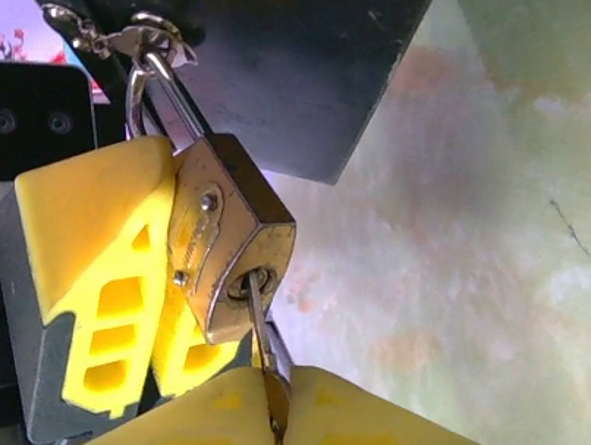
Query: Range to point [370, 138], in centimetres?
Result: 34.6 centimetres
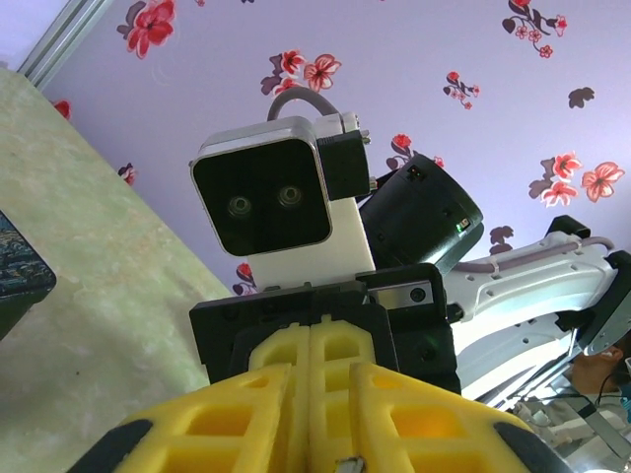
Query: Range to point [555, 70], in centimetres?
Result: 64.3 centimetres
